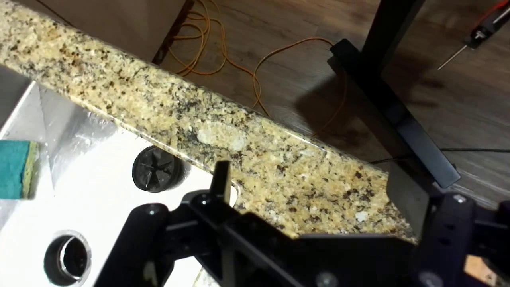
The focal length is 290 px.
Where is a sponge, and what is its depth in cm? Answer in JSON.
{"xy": [18, 150], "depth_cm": 55.6}
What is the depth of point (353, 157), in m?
0.34
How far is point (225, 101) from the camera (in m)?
0.36
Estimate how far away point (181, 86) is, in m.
0.38
